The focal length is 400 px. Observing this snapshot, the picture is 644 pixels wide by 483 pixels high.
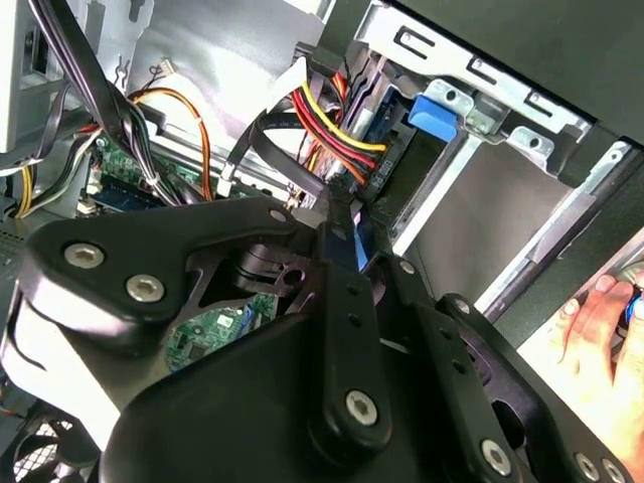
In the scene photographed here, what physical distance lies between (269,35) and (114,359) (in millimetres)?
255

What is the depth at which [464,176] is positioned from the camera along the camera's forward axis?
0.893 ft

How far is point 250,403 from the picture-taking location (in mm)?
63

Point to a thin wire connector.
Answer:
[338, 216]

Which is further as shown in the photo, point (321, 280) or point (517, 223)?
point (517, 223)

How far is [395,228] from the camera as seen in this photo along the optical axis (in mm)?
168

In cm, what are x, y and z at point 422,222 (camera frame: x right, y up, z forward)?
(4.2, 0.7, 16.3)

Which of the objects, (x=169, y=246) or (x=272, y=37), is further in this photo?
(x=272, y=37)

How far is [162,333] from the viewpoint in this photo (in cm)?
6.9

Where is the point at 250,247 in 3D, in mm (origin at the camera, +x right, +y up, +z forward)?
(-18, -2, 103)

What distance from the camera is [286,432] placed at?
0.202 ft

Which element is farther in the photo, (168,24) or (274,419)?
(168,24)

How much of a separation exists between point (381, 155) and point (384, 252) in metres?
0.04

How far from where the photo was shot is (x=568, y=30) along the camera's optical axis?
11.1 centimetres

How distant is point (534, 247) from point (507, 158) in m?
0.09

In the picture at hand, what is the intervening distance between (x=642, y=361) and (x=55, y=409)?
1.617 feet

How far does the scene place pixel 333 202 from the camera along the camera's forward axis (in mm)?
140

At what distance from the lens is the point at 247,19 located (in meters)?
0.26
